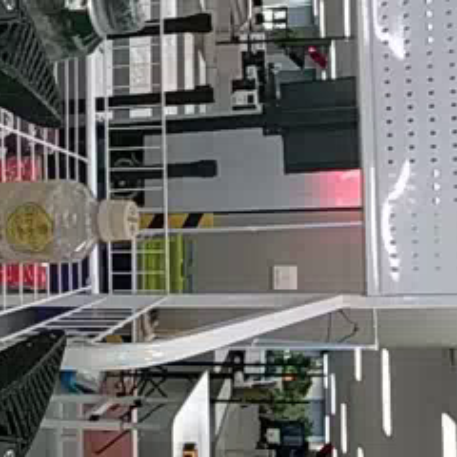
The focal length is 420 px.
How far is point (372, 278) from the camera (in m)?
0.49
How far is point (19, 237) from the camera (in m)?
0.29
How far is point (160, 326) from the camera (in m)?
2.22
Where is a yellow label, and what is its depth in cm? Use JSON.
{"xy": [29, 231], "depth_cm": 28.9}
